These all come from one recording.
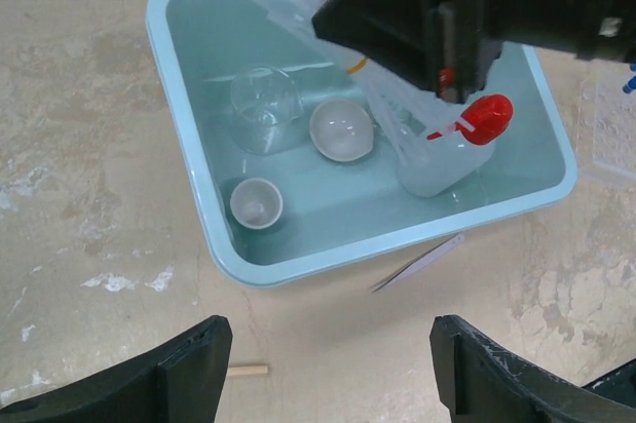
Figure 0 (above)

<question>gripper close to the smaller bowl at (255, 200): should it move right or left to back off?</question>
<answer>right</answer>
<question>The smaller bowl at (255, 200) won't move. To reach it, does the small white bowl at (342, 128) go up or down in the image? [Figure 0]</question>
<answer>down</answer>
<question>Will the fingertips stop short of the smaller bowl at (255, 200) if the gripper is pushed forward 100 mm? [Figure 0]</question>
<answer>Yes</answer>
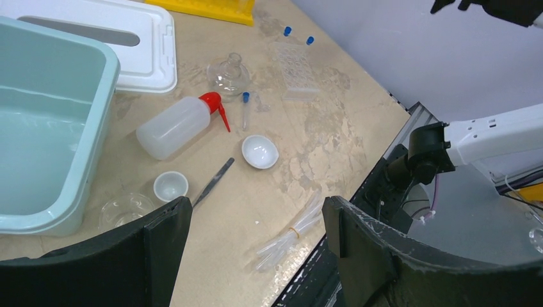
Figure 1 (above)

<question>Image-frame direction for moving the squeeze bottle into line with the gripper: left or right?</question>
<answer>right</answer>
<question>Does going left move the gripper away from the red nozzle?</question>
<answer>No</answer>
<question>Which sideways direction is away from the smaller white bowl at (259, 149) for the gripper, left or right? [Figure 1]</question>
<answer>right</answer>
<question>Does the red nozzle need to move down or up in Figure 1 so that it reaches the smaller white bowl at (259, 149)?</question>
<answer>down</answer>
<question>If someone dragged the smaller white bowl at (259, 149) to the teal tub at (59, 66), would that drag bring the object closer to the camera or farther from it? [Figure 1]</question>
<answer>closer</answer>
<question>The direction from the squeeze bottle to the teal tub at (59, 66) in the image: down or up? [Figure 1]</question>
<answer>up</answer>
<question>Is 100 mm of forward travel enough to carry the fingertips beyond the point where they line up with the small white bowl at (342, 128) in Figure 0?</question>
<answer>No</answer>
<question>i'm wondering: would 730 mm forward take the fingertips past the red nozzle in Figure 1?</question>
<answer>Yes</answer>
